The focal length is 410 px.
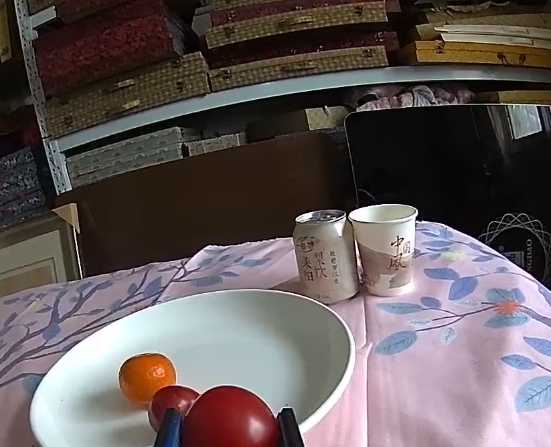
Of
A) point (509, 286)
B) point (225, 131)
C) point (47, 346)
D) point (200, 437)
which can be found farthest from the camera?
point (225, 131)

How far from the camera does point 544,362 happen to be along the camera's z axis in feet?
0.806

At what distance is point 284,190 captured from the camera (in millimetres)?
1207

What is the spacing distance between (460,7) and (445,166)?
2.182 feet

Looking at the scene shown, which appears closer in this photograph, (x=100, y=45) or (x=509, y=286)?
(x=509, y=286)

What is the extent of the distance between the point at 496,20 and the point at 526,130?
15.74 inches

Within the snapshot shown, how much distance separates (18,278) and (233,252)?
0.965 meters

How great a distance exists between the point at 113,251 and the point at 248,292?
0.963 m

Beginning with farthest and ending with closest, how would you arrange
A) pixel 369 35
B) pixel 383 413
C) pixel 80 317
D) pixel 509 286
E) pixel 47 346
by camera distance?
1. pixel 369 35
2. pixel 80 317
3. pixel 47 346
4. pixel 509 286
5. pixel 383 413

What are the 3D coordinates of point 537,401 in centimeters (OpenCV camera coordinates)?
(17.7, 10.3, 21.4)

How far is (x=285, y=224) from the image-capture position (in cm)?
121.8

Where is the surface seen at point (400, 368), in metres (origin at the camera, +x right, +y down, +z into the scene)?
(0.097, 0.105, 0.289)

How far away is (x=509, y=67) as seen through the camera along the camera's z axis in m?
1.124

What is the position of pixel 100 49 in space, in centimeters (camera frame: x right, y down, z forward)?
(-48.3, -53.9, 106.2)

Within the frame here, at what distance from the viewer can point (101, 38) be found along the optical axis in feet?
3.462

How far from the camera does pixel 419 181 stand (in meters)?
1.105

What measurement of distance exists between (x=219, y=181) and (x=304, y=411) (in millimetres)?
1015

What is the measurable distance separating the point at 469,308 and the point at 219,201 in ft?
3.110

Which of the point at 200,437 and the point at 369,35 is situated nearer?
the point at 200,437

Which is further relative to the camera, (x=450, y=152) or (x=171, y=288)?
(x=450, y=152)

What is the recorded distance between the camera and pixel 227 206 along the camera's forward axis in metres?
1.219

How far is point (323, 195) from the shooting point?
1.205 metres

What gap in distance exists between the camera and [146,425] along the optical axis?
0.854ft
